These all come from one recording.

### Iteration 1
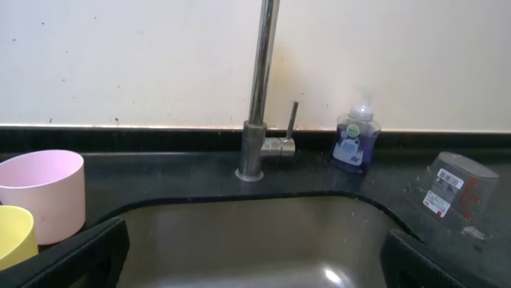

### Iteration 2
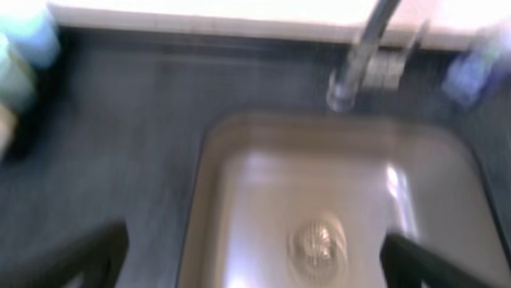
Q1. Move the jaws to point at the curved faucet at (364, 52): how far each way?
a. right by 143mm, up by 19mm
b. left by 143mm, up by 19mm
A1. a

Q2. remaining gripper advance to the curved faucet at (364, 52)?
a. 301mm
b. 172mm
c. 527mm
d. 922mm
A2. a

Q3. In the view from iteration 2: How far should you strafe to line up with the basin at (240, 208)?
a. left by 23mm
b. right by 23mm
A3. a

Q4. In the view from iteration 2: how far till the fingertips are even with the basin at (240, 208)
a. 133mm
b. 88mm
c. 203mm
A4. c

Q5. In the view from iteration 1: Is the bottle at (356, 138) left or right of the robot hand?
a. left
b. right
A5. b

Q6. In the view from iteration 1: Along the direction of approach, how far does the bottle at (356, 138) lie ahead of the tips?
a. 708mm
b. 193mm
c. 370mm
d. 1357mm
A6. c

